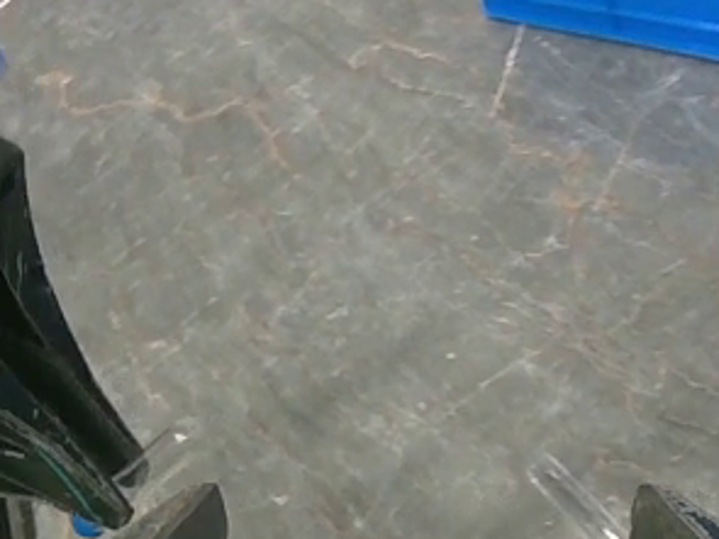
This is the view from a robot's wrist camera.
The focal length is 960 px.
I want to know how far point 422,328 is from point 62,423. Measure in millimeters. 175 millimetres
What's the depth of point 591,52 in this frame? Measure in millimeters. 484 millimetres
Point 264,435 and point 712,325: which one is nearer to the camera? point 712,325
